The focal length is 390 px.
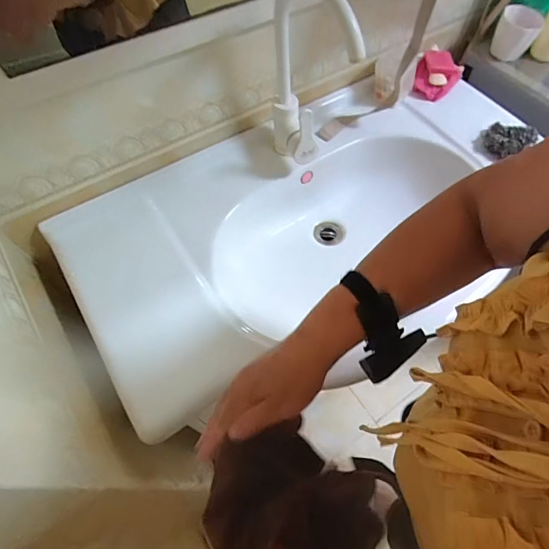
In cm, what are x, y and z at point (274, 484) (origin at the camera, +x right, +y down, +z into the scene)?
(0.2, 20.0, 37.9)

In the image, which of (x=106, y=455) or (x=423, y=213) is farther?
(x=106, y=455)

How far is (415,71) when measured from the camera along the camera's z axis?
91.0cm

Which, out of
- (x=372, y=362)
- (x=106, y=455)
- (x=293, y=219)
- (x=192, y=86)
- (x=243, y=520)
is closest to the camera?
(x=243, y=520)

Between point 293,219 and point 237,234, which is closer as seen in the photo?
point 237,234

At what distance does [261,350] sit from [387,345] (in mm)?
231

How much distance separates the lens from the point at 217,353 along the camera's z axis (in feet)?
1.88

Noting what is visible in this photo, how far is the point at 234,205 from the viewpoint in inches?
29.43

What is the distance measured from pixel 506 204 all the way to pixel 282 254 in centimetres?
50.3

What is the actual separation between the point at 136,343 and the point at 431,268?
0.40 metres

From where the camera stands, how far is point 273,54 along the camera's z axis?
67.4 cm

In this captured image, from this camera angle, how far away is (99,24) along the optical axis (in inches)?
41.87

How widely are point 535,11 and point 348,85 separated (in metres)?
0.45

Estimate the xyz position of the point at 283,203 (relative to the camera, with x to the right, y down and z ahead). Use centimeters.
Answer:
(2.2, -14.8, 79.6)

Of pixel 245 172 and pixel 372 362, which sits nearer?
pixel 372 362

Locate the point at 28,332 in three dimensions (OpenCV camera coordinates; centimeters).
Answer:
(-30.0, 6.9, 51.0)

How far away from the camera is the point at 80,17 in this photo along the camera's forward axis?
1.04 meters

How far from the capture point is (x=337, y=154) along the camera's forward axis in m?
0.79

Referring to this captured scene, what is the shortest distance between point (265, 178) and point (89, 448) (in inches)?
20.67

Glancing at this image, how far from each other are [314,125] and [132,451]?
0.68 m

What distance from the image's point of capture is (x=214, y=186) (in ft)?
2.41

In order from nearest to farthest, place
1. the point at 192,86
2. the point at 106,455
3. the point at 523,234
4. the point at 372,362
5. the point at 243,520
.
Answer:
the point at 523,234 < the point at 243,520 < the point at 372,362 < the point at 106,455 < the point at 192,86

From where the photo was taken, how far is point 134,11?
1.09m
